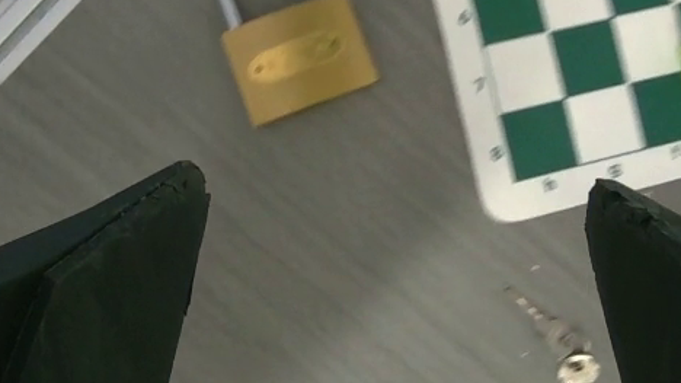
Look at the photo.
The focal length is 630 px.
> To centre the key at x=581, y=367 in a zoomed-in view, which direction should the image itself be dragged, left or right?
Left
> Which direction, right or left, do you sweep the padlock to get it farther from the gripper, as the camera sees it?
Left
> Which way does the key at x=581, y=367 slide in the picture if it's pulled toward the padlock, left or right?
Left
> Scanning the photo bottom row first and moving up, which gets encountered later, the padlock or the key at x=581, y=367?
The padlock
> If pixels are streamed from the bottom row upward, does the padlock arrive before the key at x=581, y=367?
No
